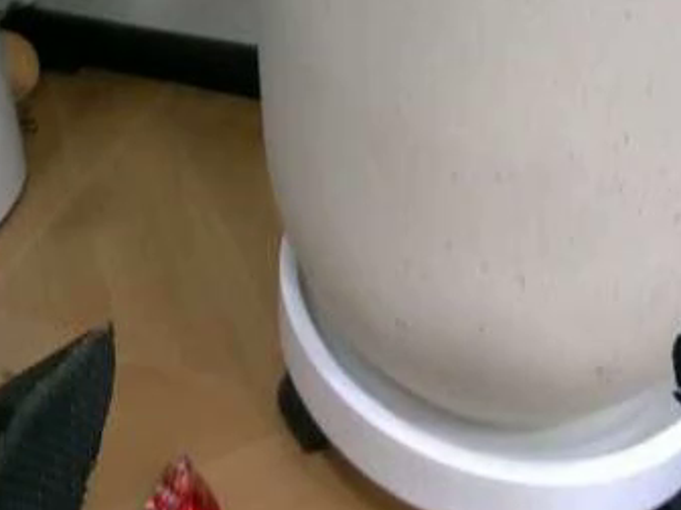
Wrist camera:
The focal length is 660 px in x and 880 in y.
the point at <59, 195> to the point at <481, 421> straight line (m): 0.642
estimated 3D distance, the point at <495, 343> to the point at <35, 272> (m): 0.579
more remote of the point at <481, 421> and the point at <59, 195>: point at <59, 195>
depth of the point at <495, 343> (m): 0.405
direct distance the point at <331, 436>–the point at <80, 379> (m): 0.424
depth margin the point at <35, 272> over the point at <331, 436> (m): 0.248
